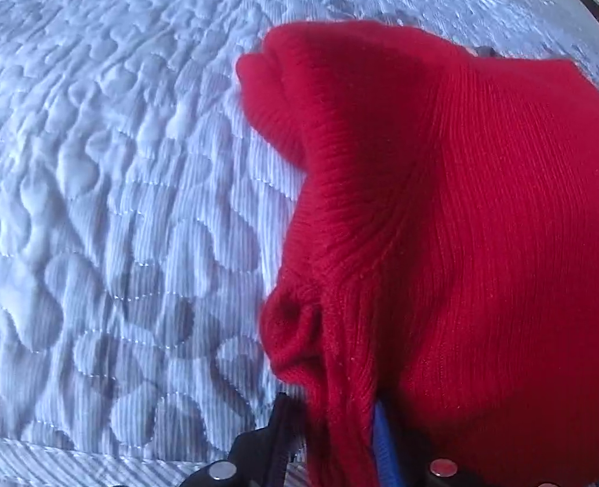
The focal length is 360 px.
| distance camera to the sweater located at [492, 242] | 11.6 cm |
| distance the sweater located at [492, 242] to the spot at [53, 428] | 17.3 cm |
| camera depth of the spot at [458, 100] | 14.1 cm |
| the quilt located at [57, 218] depth (from camera) | 12.7 cm |
